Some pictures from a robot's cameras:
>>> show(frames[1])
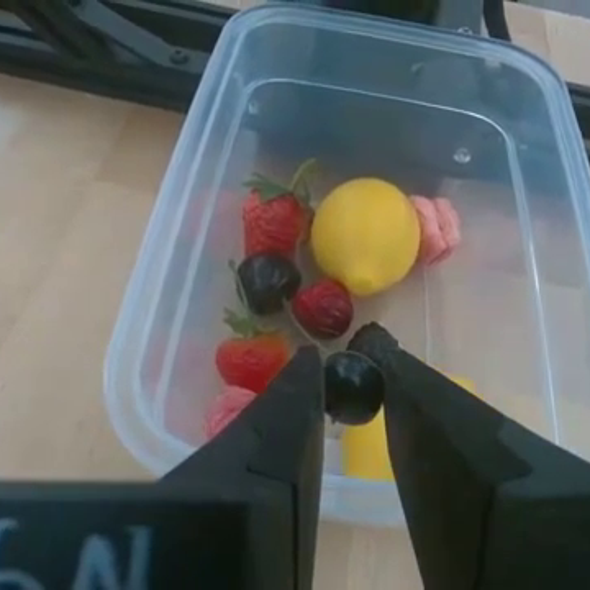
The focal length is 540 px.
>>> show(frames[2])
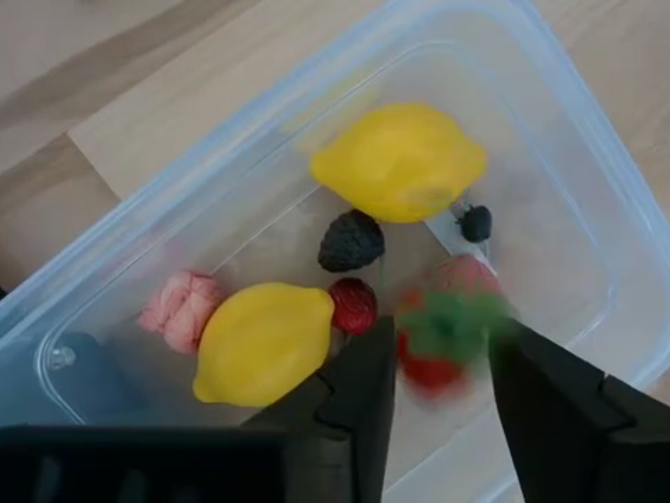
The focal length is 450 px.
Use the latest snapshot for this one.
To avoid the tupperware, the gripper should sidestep left.
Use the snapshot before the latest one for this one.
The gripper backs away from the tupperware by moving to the left.
